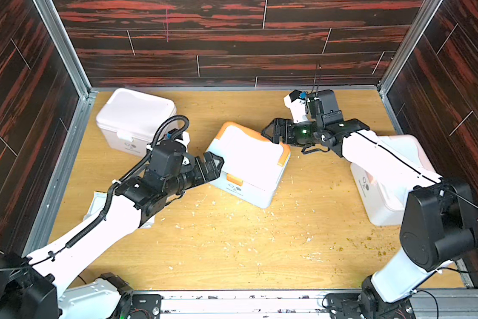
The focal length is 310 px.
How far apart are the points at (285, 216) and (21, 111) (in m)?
0.807
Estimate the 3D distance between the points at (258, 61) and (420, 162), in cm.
60.3
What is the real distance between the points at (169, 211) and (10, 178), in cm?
43.6
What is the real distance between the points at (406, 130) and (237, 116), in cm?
61.6
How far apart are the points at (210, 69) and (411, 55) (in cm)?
71.3
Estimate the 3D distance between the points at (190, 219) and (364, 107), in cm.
76.2
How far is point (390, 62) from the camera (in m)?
1.162
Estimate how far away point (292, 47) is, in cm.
109.0
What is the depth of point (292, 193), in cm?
95.0
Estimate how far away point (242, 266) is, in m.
0.824
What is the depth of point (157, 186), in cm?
62.8
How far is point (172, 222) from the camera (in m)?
0.904
